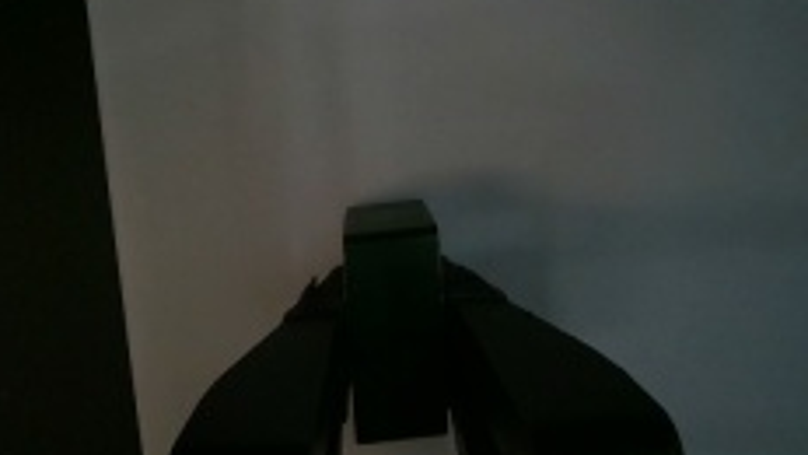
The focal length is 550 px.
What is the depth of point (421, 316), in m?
0.12
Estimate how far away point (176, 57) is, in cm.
14.8
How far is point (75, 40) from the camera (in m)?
0.15
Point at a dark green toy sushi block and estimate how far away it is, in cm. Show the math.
Pixel: (393, 271)
Edge pixels: (348, 323), (442, 320)
Size in pixels = √((442 − 348)² + (323 − 320)²) = 94 px
Physical size ≈ 2.0 cm
Distance = focal length × physical size / size in pixels = 550 × 2.0 / 94 = 11.7 cm
